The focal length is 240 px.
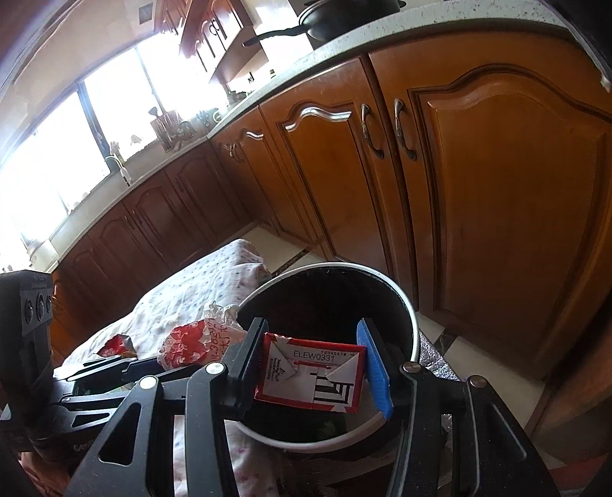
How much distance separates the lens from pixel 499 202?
0.27 metres

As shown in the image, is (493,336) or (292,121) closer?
(493,336)

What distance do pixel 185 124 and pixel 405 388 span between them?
2.02 metres

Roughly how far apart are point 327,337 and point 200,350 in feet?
0.67

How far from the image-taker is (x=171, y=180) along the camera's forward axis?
4.135 feet

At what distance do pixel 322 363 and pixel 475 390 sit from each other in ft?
0.21

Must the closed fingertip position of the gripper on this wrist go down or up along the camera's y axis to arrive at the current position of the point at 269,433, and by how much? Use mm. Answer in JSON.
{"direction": "down", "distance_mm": 109}

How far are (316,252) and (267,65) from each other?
1.36 metres

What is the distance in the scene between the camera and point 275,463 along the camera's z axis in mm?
167

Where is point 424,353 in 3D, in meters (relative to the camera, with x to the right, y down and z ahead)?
(0.221, 0.178, 0.398)

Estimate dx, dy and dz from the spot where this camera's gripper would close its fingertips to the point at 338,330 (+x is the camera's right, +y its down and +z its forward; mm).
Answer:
(36, 56, 181)

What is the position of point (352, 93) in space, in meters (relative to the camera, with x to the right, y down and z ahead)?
(0.075, -0.311, 0.347)

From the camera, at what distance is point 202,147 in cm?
129.2

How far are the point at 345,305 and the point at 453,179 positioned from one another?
27.2 cm

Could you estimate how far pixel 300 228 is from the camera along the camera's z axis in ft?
3.33

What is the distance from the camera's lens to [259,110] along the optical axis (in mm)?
627

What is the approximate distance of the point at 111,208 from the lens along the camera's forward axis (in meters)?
1.08

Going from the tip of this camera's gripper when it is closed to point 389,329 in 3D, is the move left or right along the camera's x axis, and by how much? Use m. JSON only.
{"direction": "right", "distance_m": 0.085}

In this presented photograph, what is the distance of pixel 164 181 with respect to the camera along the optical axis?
4.058 feet

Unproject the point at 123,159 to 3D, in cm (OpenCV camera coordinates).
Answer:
(-155.6, -85.3, 134.8)

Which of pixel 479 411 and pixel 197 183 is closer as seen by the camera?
pixel 479 411

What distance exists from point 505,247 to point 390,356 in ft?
1.22

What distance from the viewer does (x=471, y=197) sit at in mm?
311

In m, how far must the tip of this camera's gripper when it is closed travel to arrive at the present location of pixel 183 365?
0.09

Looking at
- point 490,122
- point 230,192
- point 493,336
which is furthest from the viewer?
point 230,192

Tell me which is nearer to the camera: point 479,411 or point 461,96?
point 479,411

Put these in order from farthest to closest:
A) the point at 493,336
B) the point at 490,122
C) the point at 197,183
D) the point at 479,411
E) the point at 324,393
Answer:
1. the point at 197,183
2. the point at 493,336
3. the point at 490,122
4. the point at 324,393
5. the point at 479,411
